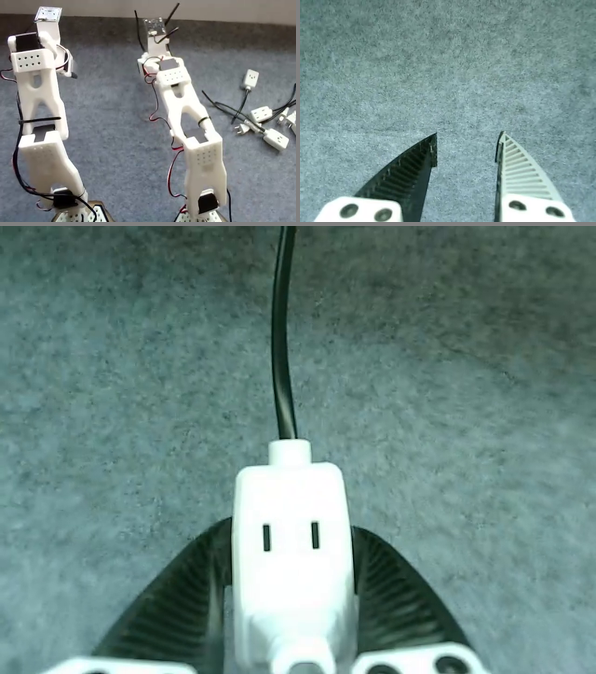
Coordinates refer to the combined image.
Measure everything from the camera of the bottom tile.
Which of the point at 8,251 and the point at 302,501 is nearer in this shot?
the point at 302,501

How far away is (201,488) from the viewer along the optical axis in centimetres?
18.2

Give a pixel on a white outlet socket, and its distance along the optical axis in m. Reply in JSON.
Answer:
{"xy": [291, 548], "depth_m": 0.108}

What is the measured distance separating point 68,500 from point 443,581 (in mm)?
161

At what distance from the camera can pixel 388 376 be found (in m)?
0.20

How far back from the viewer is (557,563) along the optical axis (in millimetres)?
172

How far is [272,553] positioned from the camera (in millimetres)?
107

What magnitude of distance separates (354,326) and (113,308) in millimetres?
118

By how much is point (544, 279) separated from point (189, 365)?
179mm

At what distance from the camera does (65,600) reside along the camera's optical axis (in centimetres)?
17.1

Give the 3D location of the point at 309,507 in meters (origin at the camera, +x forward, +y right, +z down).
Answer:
(0.112, 0.000, 0.015)

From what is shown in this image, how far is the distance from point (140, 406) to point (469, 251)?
7.02 inches

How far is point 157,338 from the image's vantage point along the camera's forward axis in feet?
0.66

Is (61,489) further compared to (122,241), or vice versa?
(122,241)

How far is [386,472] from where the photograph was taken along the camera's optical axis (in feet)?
0.60

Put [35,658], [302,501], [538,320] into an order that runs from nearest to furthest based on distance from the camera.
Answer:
[302,501]
[35,658]
[538,320]

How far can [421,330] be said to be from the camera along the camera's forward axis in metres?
0.20

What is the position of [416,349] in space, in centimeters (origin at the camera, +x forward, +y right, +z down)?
(19.9, 5.1, -4.8)
